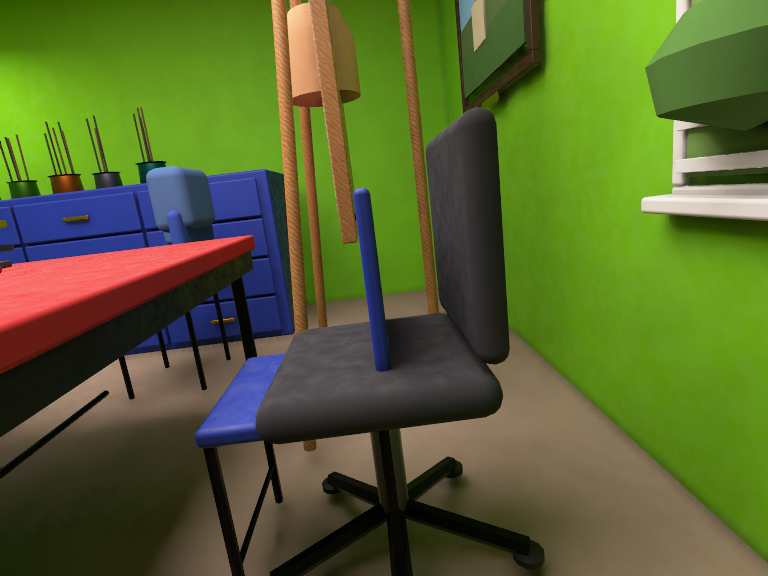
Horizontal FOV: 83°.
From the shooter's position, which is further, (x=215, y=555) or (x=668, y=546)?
(x=215, y=555)

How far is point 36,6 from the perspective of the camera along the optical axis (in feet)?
10.608

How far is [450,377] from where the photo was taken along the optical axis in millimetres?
763

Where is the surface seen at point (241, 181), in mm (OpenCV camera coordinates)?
(-887, -663, 2714)

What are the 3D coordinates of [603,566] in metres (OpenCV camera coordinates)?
(0.490, 0.622, 0.973)

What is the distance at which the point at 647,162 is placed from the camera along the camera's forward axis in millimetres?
1163

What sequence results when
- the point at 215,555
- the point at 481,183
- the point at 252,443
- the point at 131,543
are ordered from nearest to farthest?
the point at 481,183
the point at 215,555
the point at 131,543
the point at 252,443

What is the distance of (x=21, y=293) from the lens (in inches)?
33.16

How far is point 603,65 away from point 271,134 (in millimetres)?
2743

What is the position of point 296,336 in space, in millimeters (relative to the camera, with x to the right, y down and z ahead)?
(-224, 124, 1118)

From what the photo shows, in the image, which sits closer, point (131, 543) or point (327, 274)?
point (131, 543)

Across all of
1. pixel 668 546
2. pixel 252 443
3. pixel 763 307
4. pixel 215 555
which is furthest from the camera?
pixel 252 443

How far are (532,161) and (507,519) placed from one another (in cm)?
145.2

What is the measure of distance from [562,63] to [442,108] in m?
2.065

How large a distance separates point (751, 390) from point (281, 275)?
245.6cm

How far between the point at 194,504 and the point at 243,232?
1.787m

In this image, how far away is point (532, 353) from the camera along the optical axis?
2.180 meters

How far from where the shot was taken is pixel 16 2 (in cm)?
322.2

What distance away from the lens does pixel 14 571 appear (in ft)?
3.824

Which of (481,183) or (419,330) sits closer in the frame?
(481,183)

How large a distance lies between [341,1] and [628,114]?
9.449 feet

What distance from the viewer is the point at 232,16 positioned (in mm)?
3305

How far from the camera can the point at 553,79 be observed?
64.56 inches
